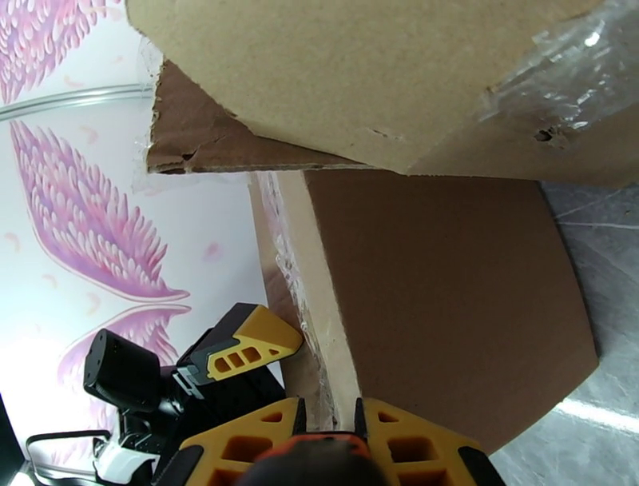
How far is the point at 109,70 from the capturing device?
22.22 inches

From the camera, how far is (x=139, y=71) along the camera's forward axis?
1.991 ft

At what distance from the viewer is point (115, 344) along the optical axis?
0.749 feet

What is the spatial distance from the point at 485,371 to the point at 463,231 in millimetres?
64

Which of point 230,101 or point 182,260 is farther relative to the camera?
point 182,260

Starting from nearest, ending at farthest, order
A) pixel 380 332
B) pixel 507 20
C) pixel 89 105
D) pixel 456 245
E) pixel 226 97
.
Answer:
1. pixel 507 20
2. pixel 226 97
3. pixel 380 332
4. pixel 456 245
5. pixel 89 105

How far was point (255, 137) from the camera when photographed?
0.08 m

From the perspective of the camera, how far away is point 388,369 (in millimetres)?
115

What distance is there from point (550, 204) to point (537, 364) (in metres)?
0.11

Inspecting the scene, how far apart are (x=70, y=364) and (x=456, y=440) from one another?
927 mm

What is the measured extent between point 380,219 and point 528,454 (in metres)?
0.23

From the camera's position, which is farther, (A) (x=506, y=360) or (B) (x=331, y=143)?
(A) (x=506, y=360)

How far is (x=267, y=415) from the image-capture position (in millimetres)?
77

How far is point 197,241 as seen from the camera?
749 mm

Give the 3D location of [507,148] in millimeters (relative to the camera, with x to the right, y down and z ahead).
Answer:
(45, -24, 73)

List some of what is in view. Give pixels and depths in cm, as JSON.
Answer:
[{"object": "knife handle", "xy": [319, 462], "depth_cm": 5.2}]

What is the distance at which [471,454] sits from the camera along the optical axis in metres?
0.06

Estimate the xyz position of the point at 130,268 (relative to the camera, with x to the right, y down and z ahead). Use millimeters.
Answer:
(-469, 59, 694)
